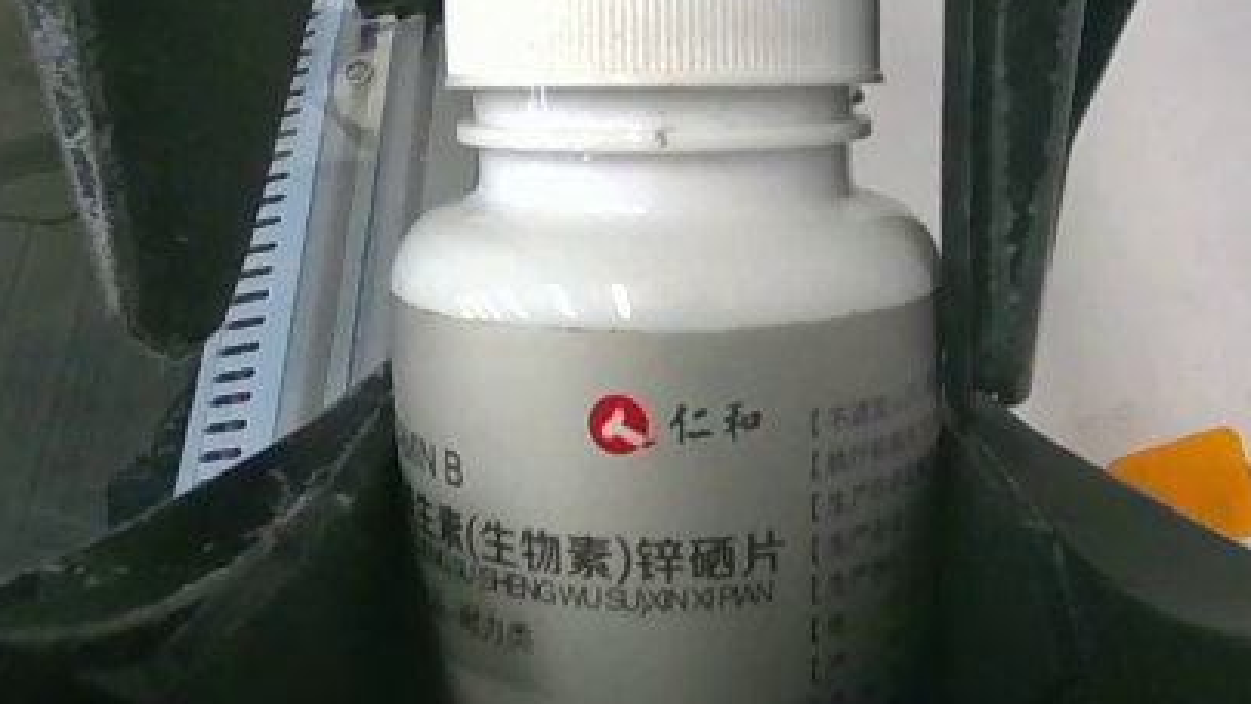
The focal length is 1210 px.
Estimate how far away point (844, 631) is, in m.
0.097
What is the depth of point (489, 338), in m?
0.094
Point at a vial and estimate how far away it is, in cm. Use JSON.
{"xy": [665, 335], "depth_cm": 9.1}
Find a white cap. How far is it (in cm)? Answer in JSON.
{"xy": [625, 7], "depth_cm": 9.4}
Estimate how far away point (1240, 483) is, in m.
0.298
